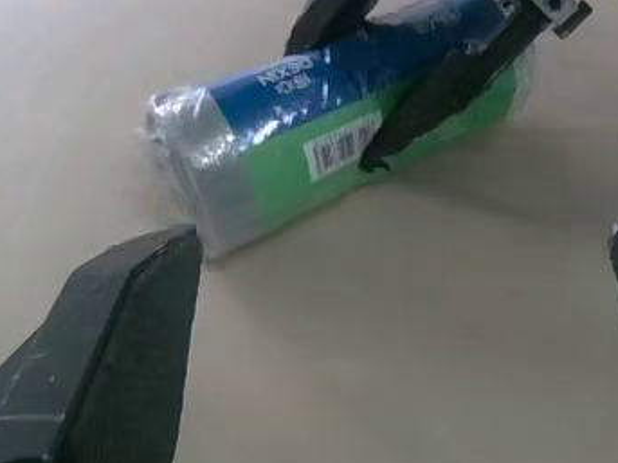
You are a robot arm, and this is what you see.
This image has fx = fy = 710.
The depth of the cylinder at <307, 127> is 0.23 meters.
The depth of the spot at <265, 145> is 0.22 meters.
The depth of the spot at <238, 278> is 0.25 meters.
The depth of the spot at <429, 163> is 0.28 meters.
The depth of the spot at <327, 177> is 0.24 meters.
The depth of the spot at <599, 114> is 0.29 meters.
